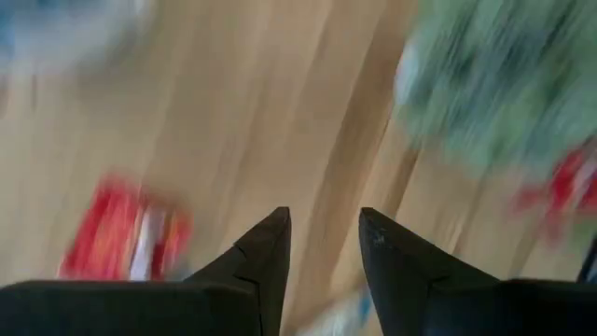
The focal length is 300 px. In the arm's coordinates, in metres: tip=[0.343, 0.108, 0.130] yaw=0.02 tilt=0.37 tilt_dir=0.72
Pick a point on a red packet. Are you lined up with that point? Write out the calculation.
Red packet: pixel (133, 233)
Going straight down, the gripper lands at: (263, 174)
Error right in the picture ≈ -0.096 m
Error up in the picture ≈ -0.037 m
Picture right, in the arm's axes = (cos(yaw), sin(yaw)) = (cos(0.02), sin(0.02)) = (1.000, 0.020)
Picture up, in the arm's axes = (-sin(yaw), cos(yaw)) = (-0.020, 1.000)
Move = error right · picture right + error up · picture up = -0.096 · (1.000, 0.020) + (-0.037) · (-0.020, 1.000) = (-0.095, -0.039) m
New position = tip + move = (0.343, 0.108) + (-0.095, -0.039) = (0.248, 0.069) m
Distance to move = √((-0.095)² + (-0.039)²) = 0.103 m
Lined up (within 0.02 m)? 0.103 ≥ 0.02, so no
